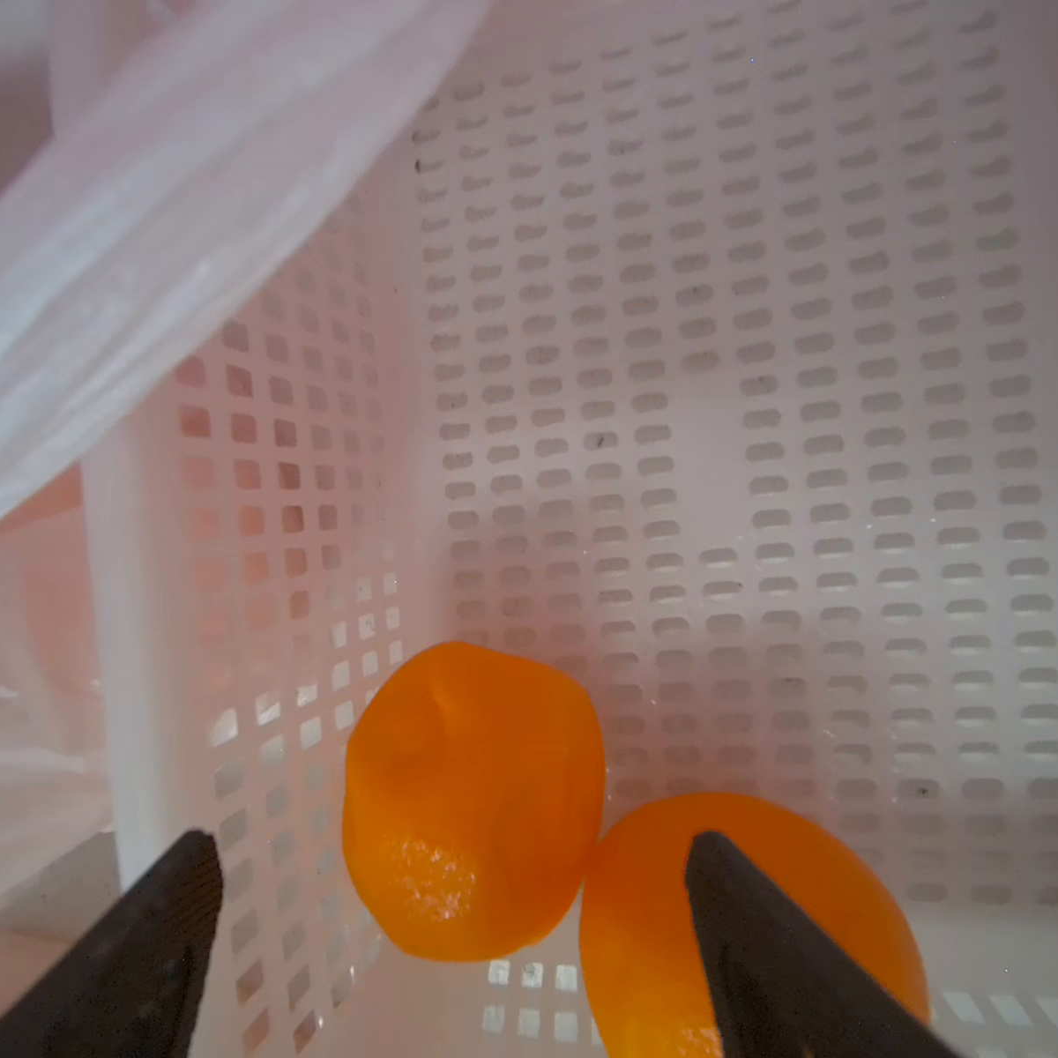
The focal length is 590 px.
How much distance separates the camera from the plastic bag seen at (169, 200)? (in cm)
7.4 cm from the camera.

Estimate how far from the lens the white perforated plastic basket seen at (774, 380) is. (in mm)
It's roughly 182 mm from the lens.

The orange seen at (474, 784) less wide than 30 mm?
nope

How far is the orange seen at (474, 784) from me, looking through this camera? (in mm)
136 mm, roughly.

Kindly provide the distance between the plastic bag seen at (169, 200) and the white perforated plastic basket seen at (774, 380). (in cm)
Just about 17.3 cm.

